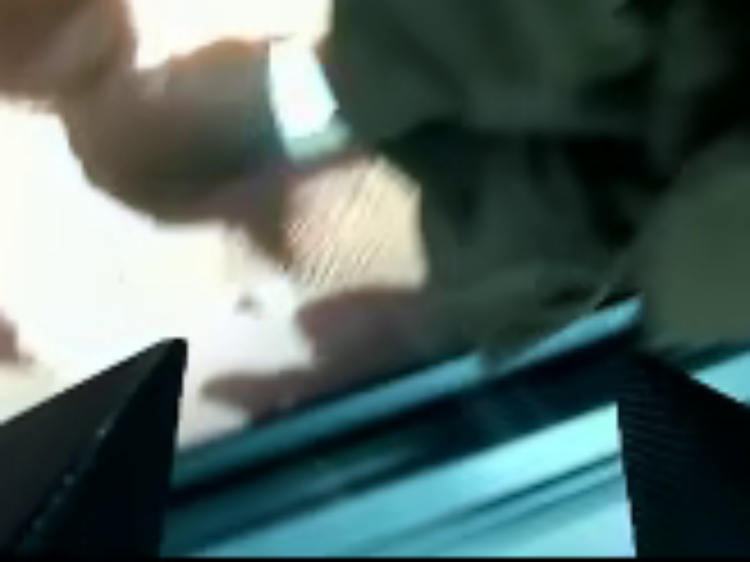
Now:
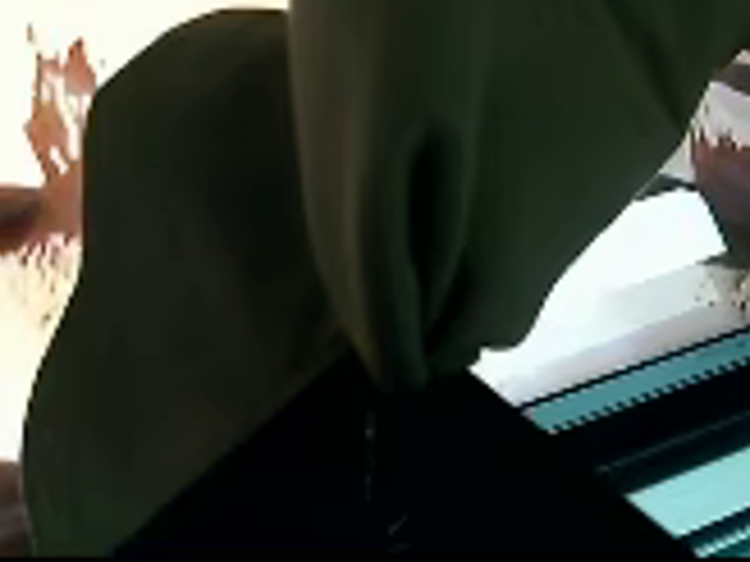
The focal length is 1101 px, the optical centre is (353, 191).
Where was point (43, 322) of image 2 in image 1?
out of view
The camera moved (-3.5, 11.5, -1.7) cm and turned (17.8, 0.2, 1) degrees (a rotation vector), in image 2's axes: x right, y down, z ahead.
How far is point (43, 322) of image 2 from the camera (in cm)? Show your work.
In image 1: out of view, so can't triangulate
Depth by eye ~ 29.6 cm
